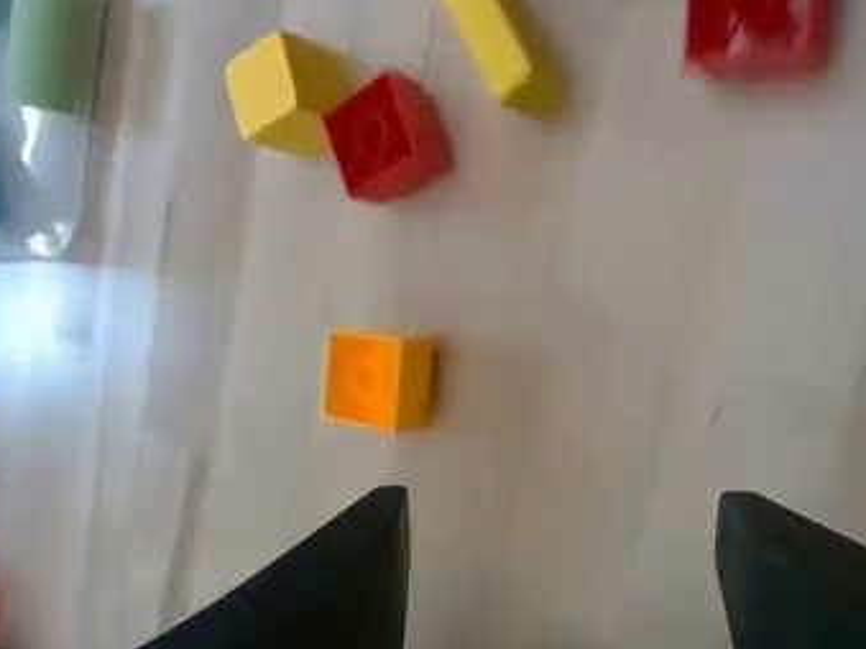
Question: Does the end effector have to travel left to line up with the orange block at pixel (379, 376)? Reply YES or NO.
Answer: YES

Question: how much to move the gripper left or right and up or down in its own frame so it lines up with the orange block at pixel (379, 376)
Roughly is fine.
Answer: left 40 millimetres; down 37 millimetres

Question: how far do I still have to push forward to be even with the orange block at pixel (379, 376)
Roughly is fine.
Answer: 164 millimetres

